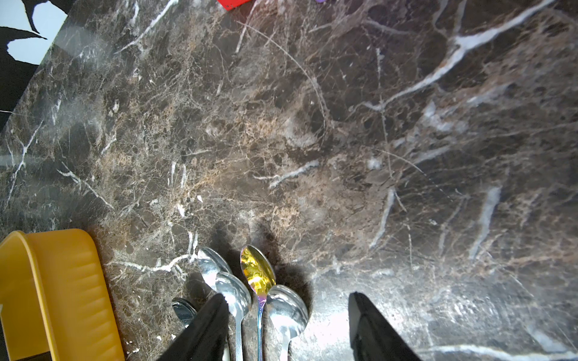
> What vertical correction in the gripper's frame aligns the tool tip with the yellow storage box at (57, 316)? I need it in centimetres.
For the arm to point straight at the yellow storage box at (57, 316), its up/down shift in the gripper's own frame is 14.4 centimetres down.
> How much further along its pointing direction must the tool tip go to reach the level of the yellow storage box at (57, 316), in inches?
3.2 inches or so.
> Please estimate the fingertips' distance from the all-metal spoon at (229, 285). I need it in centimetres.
Around 10.4 centimetres to the all-metal spoon at (229, 285).
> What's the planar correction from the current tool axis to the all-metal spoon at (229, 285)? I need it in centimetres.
The alignment correction needed for the all-metal spoon at (229, 285) in the gripper's own frame is 5.1 centimetres to the left and 6.7 centimetres down.
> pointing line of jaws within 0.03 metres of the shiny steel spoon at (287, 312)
Nope
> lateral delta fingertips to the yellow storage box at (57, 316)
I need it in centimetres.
26.7 centimetres to the left to line up with the yellow storage box at (57, 316).
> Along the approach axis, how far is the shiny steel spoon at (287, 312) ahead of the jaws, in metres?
0.038 metres in the pointing direction.
